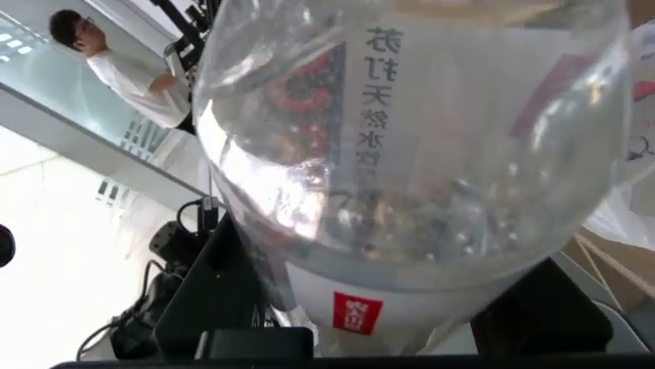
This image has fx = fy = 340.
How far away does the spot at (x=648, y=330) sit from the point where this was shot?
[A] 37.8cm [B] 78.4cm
B

